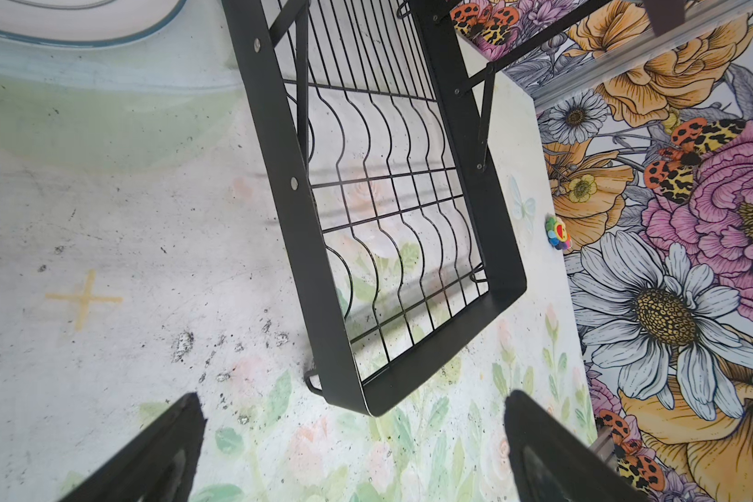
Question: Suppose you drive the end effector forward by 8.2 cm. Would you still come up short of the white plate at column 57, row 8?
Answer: Yes.

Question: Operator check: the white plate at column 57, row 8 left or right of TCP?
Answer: My answer: left.

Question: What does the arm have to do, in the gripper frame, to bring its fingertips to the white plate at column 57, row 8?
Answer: You'd move 18.6 cm left, 12.1 cm up and 17.5 cm forward.

